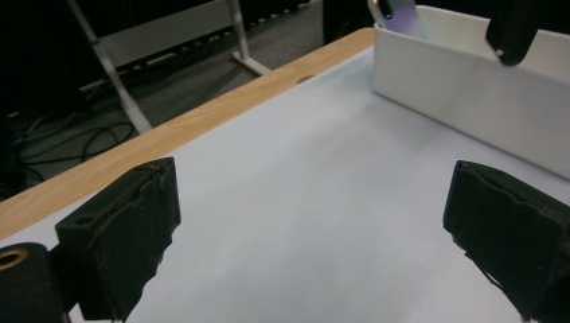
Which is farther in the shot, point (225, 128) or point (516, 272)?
point (225, 128)

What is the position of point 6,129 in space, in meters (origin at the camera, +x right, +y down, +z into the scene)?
(-1.440, -0.166, 1.497)

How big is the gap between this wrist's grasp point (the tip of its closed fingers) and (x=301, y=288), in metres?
0.156

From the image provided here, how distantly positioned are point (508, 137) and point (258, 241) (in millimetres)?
279

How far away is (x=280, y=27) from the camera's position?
227.3 cm

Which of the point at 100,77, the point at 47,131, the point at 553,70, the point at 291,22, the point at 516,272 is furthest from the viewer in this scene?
the point at 291,22

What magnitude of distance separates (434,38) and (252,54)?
175.5 cm

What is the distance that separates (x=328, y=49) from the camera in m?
0.582

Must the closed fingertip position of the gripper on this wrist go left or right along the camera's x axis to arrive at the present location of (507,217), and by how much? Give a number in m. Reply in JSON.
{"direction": "right", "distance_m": 0.045}

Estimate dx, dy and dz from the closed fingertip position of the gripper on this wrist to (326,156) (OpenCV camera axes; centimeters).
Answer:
(3.8, -1.4, 22.8)

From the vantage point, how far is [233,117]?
0.448 meters

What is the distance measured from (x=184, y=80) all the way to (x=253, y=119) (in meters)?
1.607

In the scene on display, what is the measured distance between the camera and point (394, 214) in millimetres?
278

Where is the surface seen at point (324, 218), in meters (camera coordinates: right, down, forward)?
(0.038, 0.055, 0.282)

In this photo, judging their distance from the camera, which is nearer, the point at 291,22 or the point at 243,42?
the point at 243,42

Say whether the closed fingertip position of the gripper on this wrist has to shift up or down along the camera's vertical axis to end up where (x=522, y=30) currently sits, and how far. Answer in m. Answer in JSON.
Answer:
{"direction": "up", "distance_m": 0.100}

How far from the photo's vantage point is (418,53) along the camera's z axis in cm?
33.1

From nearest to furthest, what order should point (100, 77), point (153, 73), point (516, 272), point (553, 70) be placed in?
1. point (516, 272)
2. point (553, 70)
3. point (100, 77)
4. point (153, 73)

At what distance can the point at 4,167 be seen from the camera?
1.210 metres

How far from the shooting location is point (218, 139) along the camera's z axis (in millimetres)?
383

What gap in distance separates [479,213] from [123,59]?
5.727ft

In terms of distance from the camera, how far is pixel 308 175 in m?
0.323

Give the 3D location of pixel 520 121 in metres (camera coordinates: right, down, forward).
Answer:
(0.233, -0.040, 0.286)

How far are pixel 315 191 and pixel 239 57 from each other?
5.794ft

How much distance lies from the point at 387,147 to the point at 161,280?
0.273 metres

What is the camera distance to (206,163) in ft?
1.153

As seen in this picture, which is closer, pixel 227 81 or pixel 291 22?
pixel 227 81
